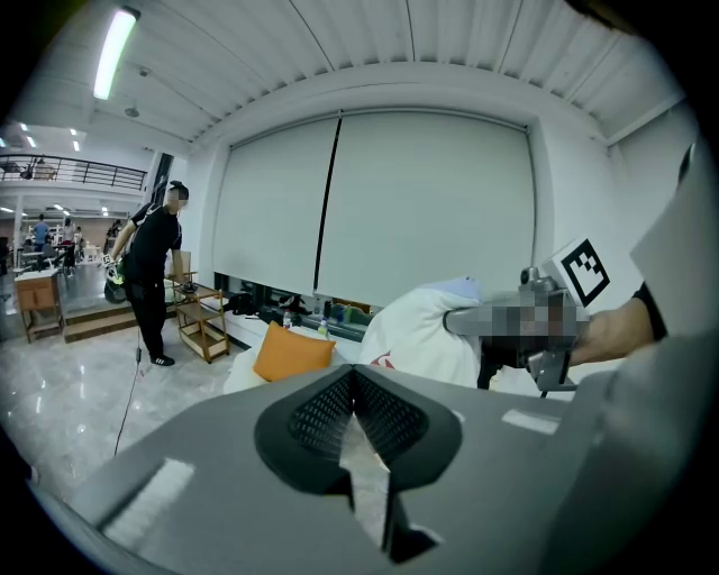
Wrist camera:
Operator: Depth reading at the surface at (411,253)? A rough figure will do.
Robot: approx. 125 centimetres
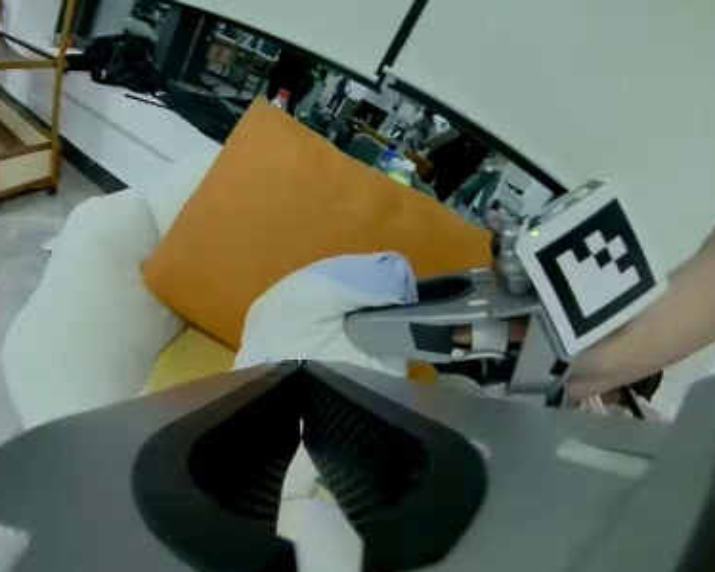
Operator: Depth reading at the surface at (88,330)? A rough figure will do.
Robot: approx. 32 centimetres
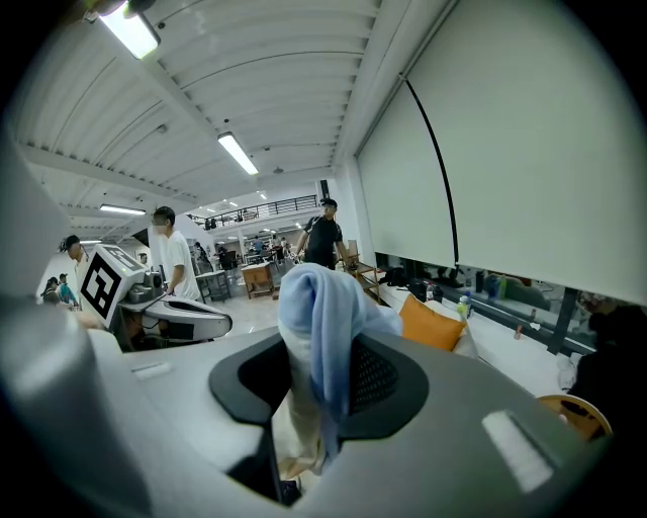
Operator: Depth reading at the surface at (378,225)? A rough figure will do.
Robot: approx. 232 centimetres
